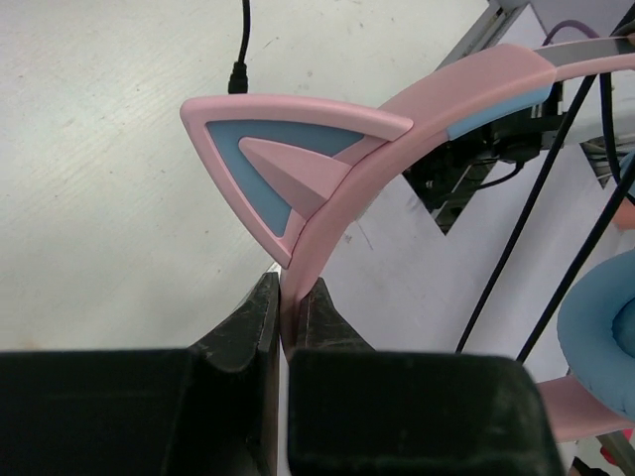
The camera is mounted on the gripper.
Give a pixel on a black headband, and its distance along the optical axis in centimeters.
black headband not found
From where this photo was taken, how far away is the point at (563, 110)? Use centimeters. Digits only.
37.7
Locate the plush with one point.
no plush in this image
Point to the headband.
(446, 99)
